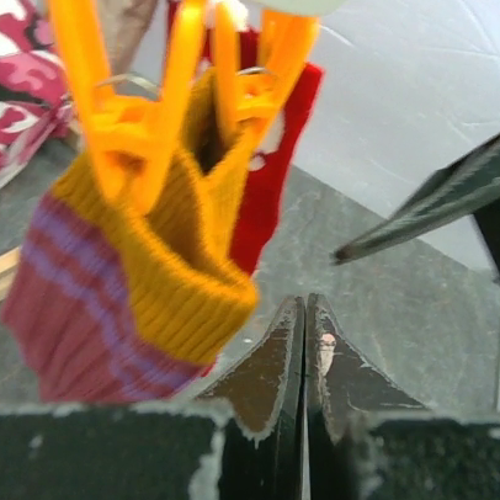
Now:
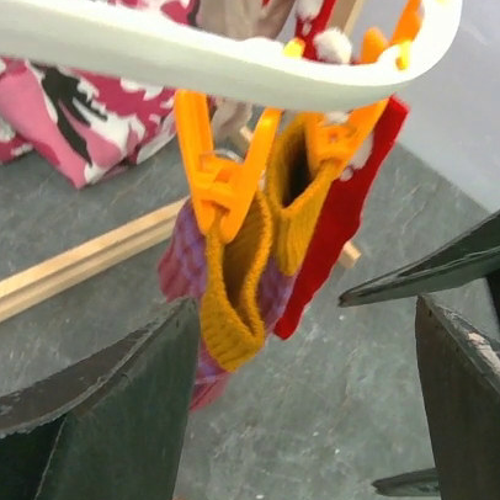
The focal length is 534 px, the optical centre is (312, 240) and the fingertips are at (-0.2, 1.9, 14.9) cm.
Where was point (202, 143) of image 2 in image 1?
[94, 72]
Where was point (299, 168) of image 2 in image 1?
[207, 143]
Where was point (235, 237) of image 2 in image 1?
[156, 204]
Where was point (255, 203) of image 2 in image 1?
[176, 156]
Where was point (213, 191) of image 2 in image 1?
[120, 134]
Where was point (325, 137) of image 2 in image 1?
[242, 91]
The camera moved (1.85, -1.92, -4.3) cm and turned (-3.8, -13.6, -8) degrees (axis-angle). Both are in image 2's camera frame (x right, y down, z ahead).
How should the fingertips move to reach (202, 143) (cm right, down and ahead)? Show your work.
Match in image 1: (94, 72)
Lens distortion: small
Without the rotation = (94, 72) rotated by (3.8, 13.6, 8) degrees = (254, 24)
Parallax in y = 24 − 143 = -119 px
Pixels from centre = 24 − 240 = -216 px
Depth = (focal length × move down − pixels from centre × move ahead) ÷ parallax = (534 × (-1.92) − (-216) × (-4.3)) ÷ (-119) = (-1025.28 − 928.8) ÷ (-119) = -1954.08 ÷ (-119) = 16.4 cm
Right of the camera = (x − centre x) × depth ÷ focal length = (202 − 312) × 16.4 ÷ 534 = -3.4 cm
Down from the camera = (y − centre y) × depth ÷ focal length = (143 − 240) × 16.4 ÷ 534 = -3.0 cm
From the fingertips = (right, down, depth) − fingertips = (-3.4, -3.0, 16.4) − (-0.2, 1.9, 14.9) = (-3.2, -4.9, 1.5) cm
Would closing now pinch that exact spot? no
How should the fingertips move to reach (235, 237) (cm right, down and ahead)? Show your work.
Match in image 1: (156, 204)
Lens distortion: small
Without the rotation = (156, 204) rotated by (3.8, 13.6, 8) degrees = (295, 158)
Parallax in y = 158 − 237 = -79 px
Pixels from centre = 158 − 240 = -82 px
Depth = (focal length × move down − pixels from centre × move ahead) ÷ parallax = (534 × (-1.92) − (-82) × (-4.3)) ÷ (-79) = (-1025.28 − 352.6) ÷ (-79) = -1377.88 ÷ (-79) = 17.4 cm
Right of the camera = (x − centre x) × depth ÷ focal length = (235 − 312) × 17.4 ÷ 534 = -2.5 cm
Down from the camera = (y − centre y) × depth ÷ focal length = (237 − 240) × 17.4 ÷ 534 = -0.1 cm
From the fingertips = (right, down, depth) − fingertips = (-2.5, -0.1, 17.4) − (-0.2, 1.9, 14.9) = (-2.3, -2.0, 2.5) cm
Would closing now pinch that exact spot? no
